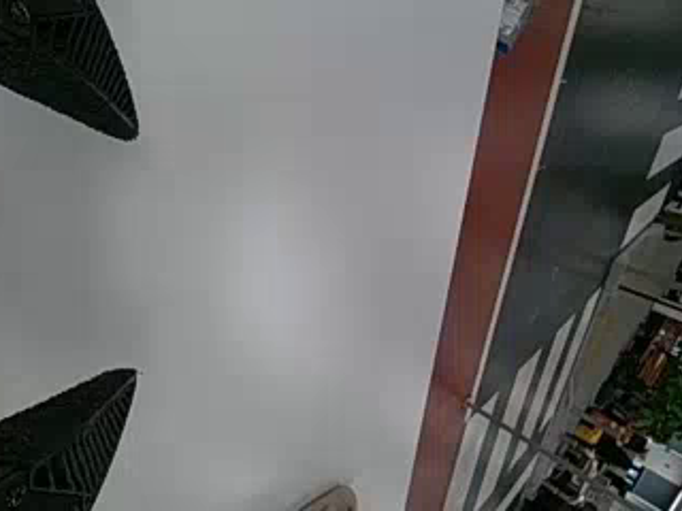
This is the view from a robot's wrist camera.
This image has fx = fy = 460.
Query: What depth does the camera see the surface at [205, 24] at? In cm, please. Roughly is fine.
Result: 23
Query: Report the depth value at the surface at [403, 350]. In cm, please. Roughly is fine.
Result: 54
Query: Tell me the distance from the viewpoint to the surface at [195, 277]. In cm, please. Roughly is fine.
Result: 28
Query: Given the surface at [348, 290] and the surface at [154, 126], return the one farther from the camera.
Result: surface at [348, 290]
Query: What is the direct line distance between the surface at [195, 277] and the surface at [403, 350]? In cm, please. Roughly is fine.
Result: 32
